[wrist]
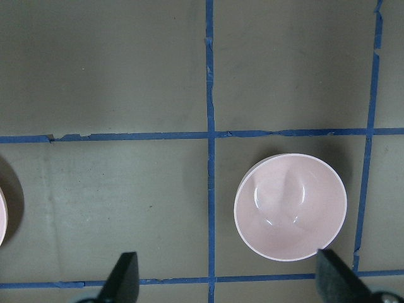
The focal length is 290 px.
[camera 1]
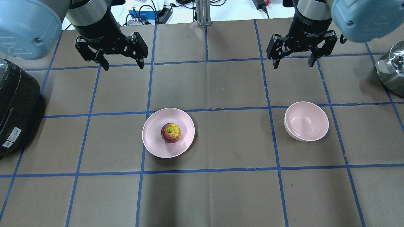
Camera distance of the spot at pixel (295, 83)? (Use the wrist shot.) That's 41.2 cm.
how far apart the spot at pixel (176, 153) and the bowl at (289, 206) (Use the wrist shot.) I get 19.1 cm.
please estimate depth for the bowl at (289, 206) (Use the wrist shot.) 44.5 cm.
